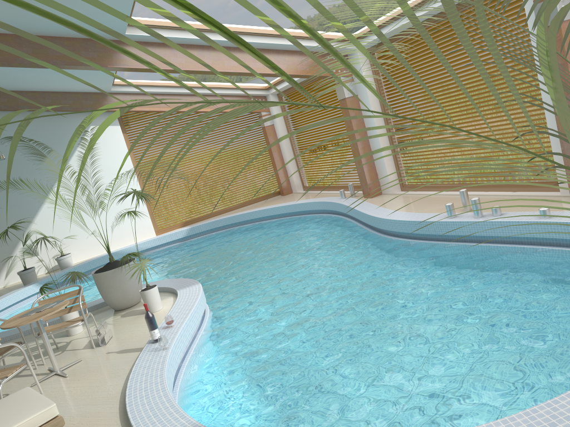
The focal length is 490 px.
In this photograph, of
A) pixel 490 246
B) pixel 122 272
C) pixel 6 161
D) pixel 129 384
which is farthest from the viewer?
pixel 6 161

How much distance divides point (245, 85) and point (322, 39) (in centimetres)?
1423

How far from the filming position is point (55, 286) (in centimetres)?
1196

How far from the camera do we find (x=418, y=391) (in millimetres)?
3665

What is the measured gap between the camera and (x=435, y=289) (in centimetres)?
546

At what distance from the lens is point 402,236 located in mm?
7887

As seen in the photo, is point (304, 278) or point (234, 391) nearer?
point (234, 391)

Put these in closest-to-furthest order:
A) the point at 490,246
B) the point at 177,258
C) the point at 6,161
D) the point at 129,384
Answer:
1. the point at 129,384
2. the point at 490,246
3. the point at 177,258
4. the point at 6,161

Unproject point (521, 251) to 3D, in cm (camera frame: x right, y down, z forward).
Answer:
(280, 45, 585)

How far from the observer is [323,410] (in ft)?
12.3

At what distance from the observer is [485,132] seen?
8.17 m

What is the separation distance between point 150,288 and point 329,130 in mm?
7686

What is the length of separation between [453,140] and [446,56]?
863cm

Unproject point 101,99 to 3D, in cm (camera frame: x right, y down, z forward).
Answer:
(-488, -305, 1315)

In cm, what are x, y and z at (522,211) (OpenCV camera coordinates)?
(314, -3, 652)

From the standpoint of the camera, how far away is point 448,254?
6.48 m

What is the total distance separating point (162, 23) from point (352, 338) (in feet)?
20.6

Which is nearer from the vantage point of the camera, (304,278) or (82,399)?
(82,399)

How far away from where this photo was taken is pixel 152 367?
15.2 feet

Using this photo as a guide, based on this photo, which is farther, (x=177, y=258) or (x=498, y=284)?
(x=177, y=258)

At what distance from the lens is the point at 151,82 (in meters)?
13.2

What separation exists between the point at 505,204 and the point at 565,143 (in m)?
1.30

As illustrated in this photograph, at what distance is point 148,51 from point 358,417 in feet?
11.8
